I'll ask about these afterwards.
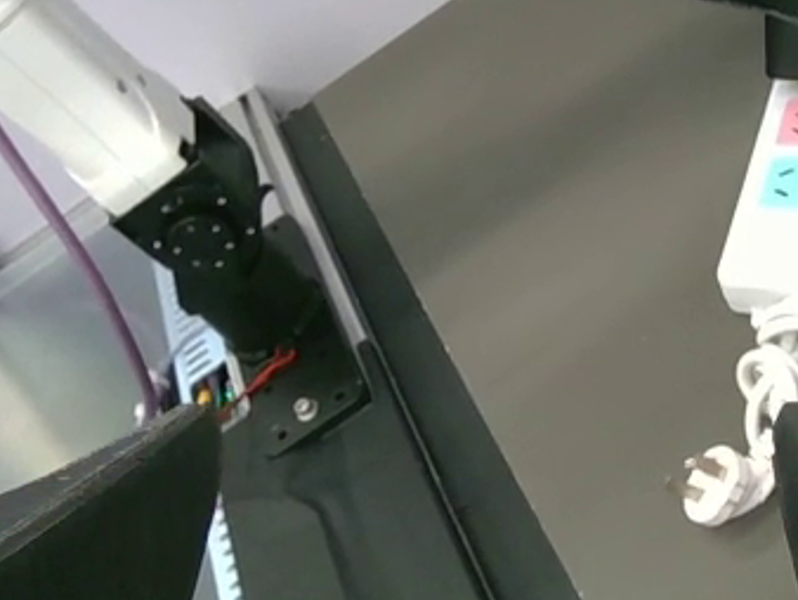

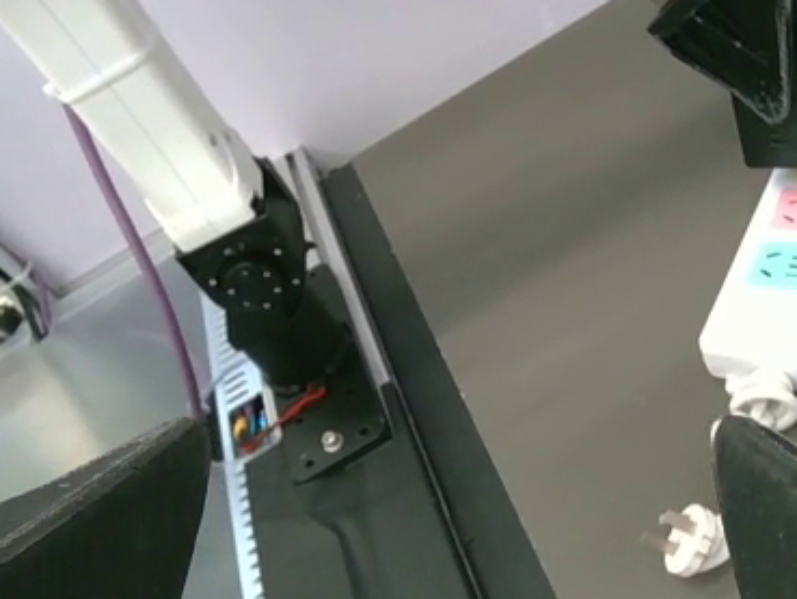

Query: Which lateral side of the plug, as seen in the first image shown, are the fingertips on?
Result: Left
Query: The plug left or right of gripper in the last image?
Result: Right
